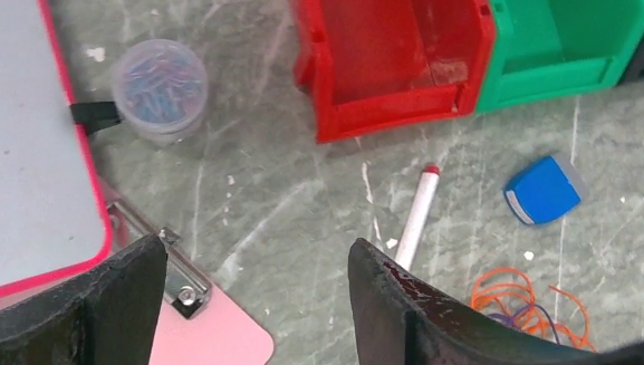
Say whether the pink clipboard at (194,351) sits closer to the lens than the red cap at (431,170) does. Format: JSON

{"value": true}

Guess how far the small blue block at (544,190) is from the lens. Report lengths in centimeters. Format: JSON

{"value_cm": 38.0}

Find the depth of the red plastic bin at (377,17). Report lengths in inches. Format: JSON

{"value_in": 15.4}

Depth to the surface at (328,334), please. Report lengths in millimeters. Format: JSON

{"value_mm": 350}

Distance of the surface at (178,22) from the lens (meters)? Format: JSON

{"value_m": 0.357}

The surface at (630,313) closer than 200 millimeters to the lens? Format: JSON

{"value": false}

